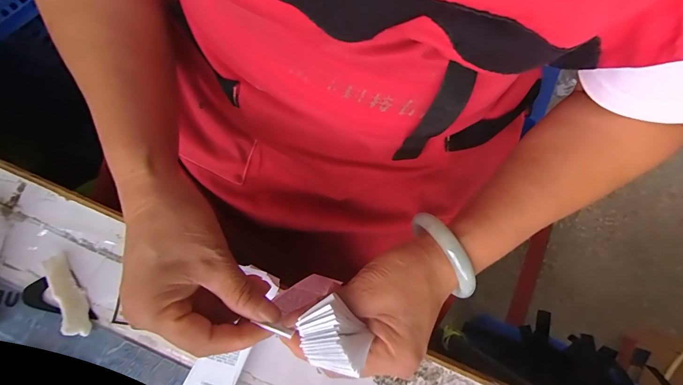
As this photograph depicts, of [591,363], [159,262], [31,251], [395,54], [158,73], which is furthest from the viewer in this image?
[591,363]

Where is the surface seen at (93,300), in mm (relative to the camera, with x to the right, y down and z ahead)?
(-224, 98, 307)

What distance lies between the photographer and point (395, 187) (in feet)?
1.112

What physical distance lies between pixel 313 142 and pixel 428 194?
0.128 meters

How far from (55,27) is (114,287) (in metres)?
0.216

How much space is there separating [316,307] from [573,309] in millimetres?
1102

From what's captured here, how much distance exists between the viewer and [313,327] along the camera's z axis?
0.695 feet

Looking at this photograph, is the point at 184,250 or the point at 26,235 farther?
the point at 26,235

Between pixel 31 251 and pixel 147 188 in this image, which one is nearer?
pixel 147 188

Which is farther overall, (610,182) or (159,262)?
(610,182)

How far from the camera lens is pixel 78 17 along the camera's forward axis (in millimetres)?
242

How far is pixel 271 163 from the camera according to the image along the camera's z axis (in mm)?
381

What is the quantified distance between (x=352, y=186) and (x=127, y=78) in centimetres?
20.7

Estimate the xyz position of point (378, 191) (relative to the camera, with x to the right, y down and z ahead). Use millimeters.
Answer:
(37, -1, 341)

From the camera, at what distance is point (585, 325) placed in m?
0.978

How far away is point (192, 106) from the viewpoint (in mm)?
348

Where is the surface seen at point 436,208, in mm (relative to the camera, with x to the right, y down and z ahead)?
(97, 17, 347)

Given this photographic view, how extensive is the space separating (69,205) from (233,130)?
6.69 inches

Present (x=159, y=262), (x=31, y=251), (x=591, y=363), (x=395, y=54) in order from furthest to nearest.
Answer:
(x=591, y=363) > (x=31, y=251) > (x=395, y=54) > (x=159, y=262)

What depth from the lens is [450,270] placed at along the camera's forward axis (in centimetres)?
23.4

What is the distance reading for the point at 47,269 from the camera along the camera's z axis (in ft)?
0.982

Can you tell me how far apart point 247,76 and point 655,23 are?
264 millimetres

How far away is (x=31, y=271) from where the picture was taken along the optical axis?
31.3 centimetres
